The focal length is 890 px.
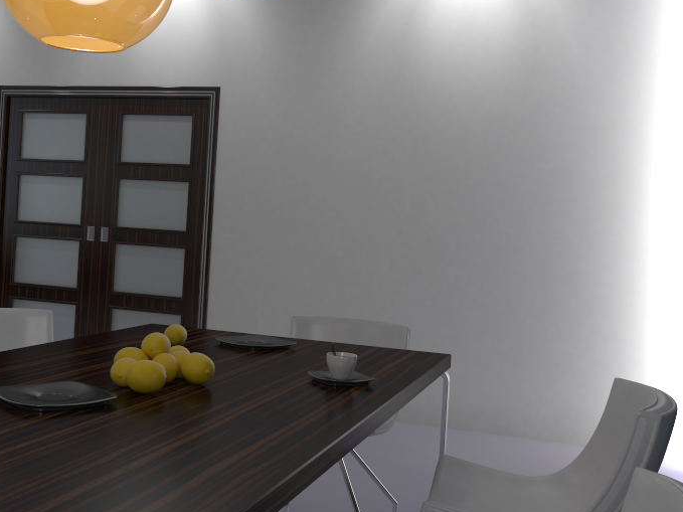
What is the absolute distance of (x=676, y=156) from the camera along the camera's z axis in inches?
201

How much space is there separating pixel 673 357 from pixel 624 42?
1.80 metres

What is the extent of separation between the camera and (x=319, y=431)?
1782 mm

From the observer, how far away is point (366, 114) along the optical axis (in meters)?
5.58

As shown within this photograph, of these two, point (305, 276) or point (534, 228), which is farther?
point (305, 276)

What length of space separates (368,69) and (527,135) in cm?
106

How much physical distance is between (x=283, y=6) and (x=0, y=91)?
2.22 metres

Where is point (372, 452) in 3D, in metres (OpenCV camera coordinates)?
(0.16, 1.04, 4.78)

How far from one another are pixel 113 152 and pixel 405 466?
3039mm

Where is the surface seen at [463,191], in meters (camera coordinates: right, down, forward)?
(0.73, -0.39, 5.42)

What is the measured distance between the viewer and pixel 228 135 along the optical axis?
5.84 meters

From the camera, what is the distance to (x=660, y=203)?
512 centimetres

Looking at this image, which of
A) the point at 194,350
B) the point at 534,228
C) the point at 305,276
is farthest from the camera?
the point at 305,276

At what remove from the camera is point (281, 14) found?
573cm

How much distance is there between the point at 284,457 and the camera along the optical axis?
1567mm

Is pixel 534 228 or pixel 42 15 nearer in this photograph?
pixel 42 15

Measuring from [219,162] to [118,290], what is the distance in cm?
117

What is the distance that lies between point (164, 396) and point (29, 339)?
1543 millimetres

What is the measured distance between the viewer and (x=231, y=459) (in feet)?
5.02

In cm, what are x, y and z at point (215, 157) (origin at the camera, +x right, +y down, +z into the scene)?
(-83, -65, 587)

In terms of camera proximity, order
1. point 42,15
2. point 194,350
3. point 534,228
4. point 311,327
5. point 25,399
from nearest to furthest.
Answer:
1. point 42,15
2. point 25,399
3. point 194,350
4. point 311,327
5. point 534,228

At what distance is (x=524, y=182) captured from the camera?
5.32m
